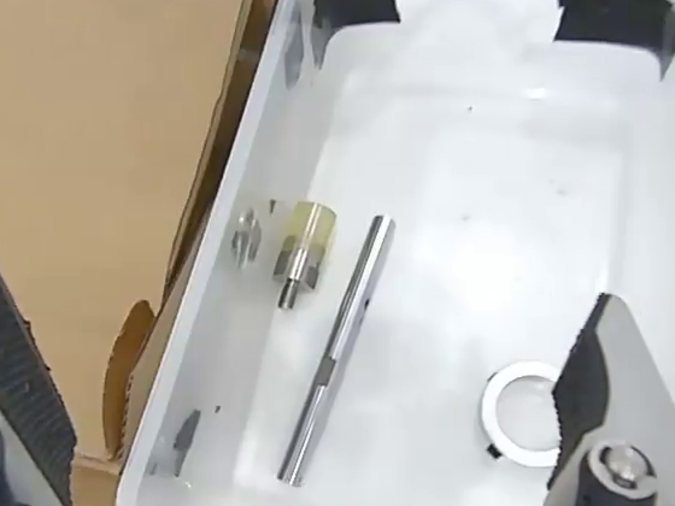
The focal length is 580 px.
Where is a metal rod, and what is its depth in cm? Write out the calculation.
Position in the image: (374, 254)
Edges: (288, 484), (386, 217)
Span in the image = √((386 - 288)² + (484 - 217)²) = 284 px
Physical span ≈ 15.3 cm
Depth = focal length × physical span / span in the image = 580 × 15.3 / 284 = 31.2 cm
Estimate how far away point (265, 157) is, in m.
0.28
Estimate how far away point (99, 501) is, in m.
0.31
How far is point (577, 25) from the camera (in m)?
0.29
